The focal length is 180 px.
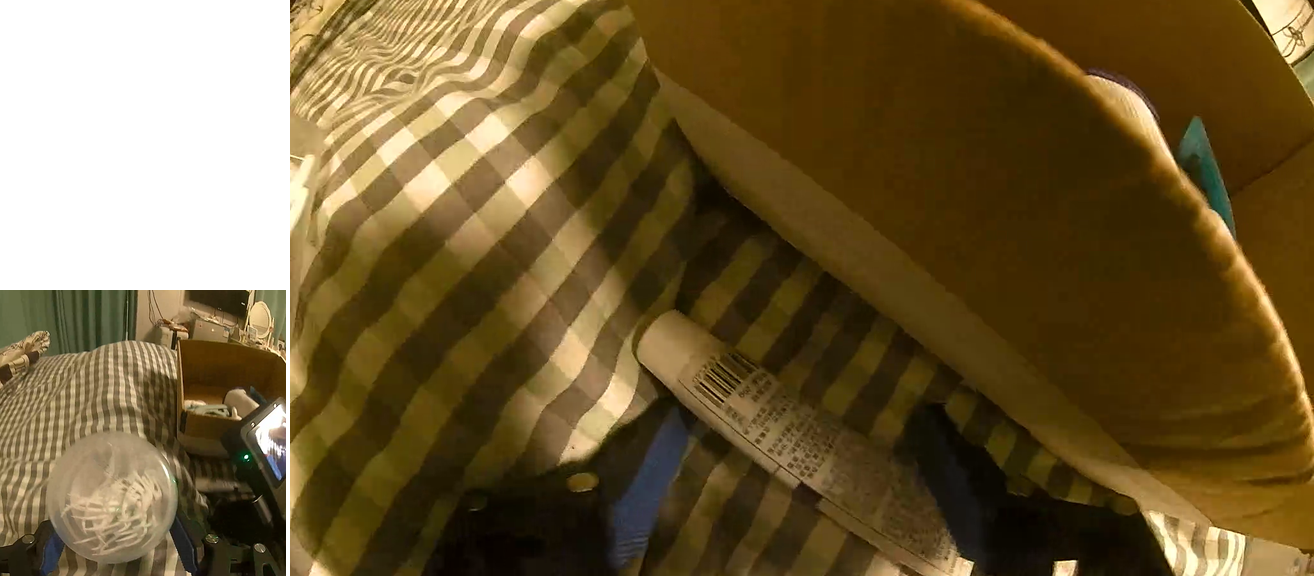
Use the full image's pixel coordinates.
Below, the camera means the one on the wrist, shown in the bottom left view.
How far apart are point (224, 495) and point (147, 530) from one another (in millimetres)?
192

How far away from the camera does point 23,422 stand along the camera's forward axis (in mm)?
279

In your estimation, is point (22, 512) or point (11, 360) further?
point (11, 360)

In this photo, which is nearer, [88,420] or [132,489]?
[132,489]

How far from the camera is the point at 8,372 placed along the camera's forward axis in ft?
1.008

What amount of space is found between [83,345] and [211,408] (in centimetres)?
207.9

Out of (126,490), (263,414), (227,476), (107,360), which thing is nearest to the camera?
(126,490)

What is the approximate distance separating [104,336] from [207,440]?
6.747 ft

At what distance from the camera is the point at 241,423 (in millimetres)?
122

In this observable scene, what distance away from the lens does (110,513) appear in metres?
0.071

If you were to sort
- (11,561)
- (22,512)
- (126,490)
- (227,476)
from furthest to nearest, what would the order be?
(227,476), (22,512), (126,490), (11,561)

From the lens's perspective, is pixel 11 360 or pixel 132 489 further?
pixel 11 360

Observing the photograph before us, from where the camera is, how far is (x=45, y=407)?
0.283 m

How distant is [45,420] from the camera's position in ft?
0.890

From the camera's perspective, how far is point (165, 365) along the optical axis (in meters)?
0.371

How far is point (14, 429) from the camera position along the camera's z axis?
272 millimetres

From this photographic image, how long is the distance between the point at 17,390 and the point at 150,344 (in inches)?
14.14

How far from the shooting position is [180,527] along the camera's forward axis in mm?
77

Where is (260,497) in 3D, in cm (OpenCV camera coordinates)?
(9.8, 4.7, 11.4)

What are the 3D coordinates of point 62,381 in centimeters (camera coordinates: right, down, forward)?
(-15.9, -11.0, 32.8)

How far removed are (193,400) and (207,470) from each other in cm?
14.4

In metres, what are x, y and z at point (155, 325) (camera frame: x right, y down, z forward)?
(0.179, -1.227, 1.738)

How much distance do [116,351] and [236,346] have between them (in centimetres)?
23.4
